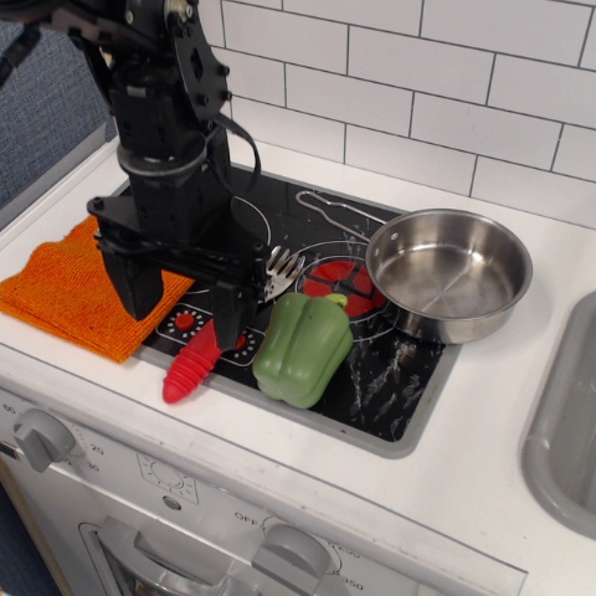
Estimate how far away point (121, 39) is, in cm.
27.9
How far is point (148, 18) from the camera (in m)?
0.275
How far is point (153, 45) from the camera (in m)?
0.284
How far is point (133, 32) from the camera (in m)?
0.268
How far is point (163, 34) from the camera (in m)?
0.288
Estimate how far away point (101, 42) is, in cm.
29.4
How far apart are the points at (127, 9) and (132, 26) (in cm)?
0.6
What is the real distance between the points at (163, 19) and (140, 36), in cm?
1.7
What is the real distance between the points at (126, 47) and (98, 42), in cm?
1.1
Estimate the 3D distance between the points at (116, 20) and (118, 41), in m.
0.026
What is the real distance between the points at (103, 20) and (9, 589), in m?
0.201
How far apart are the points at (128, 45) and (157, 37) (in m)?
0.013
